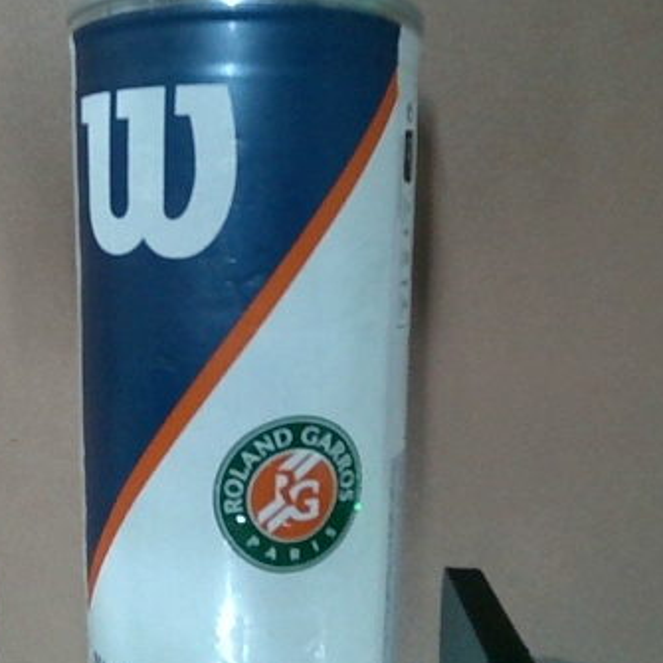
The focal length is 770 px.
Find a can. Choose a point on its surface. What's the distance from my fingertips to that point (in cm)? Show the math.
Where the fingertips would meet: pixel (217, 611), depth ≈ 16.4 cm
Can: pixel (248, 95), depth ≈ 13.3 cm
Forward = object depth - fingertip depth = 13.3 - 16.4 = -3.1 cm
Right of the fingertips ≈ 0.7 cm
Down from the fingertips ≈ -10.1 cm
Distance = √(forward² + right² + down²) = √((-3.1)² + 0.7² + (-10.1)²) = 10.6 cm
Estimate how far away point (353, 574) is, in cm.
15.4
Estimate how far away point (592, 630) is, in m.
0.221
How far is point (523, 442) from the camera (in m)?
0.214
